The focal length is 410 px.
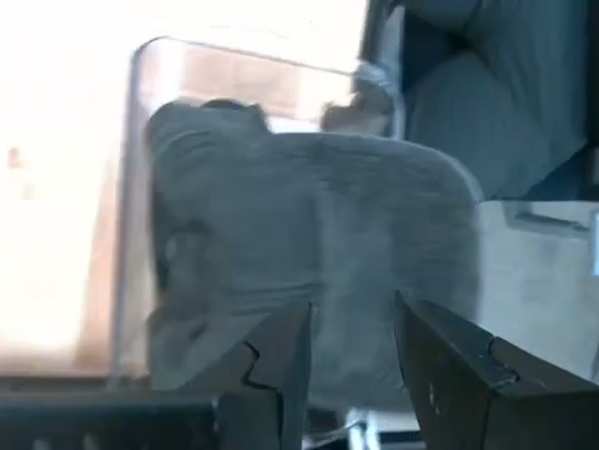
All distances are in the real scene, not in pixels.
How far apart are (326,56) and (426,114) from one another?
0.325m

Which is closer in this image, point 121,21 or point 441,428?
point 441,428

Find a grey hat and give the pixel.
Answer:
(310,213)

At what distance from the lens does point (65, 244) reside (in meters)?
0.304

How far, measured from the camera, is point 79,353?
0.317 metres

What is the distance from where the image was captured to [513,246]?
1.160m

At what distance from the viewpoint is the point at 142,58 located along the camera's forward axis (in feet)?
0.988

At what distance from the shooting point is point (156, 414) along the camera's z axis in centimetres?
3.5

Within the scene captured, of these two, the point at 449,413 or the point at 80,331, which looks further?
the point at 80,331

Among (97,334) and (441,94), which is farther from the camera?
(441,94)

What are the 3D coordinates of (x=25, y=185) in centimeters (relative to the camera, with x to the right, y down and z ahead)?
(-19.4, -2.8, 29.1)

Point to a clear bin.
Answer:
[135, 150]

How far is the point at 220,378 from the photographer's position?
0.203 ft

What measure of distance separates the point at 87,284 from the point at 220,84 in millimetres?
185

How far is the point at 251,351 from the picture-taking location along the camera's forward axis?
0.070 m

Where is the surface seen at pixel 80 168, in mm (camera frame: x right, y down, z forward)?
(-160, -42, 300)

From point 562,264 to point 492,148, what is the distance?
2.758 feet

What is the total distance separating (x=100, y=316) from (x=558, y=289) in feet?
4.420

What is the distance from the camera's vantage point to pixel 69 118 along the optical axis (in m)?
0.293
